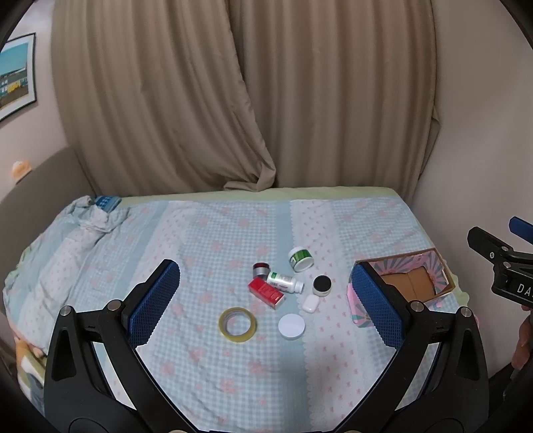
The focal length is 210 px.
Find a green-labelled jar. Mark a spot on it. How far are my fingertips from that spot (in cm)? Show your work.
Where the fingertips would meet: pixel (266, 260), depth ≈ 13.1 cm
Green-labelled jar: pixel (300, 259), depth ≈ 64.7 cm
Forward = object depth − fingertip depth = 64.7 − 13.1 = 51.6 cm
Right of the fingertips ≈ 11.2 cm
Down from the fingertips ≈ 13.7 cm
Distance = √(forward² + right² + down²) = √(51.6² + 11.2² + 13.7²) = 54.5 cm
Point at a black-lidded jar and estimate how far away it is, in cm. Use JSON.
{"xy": [322, 285], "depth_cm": 58.3}
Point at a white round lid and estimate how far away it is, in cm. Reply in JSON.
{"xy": [291, 326], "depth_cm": 52.3}
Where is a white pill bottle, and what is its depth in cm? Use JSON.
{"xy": [285, 282], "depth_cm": 60.2}
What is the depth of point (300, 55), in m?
0.673
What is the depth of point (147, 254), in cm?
76.5
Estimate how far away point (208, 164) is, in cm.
91.7
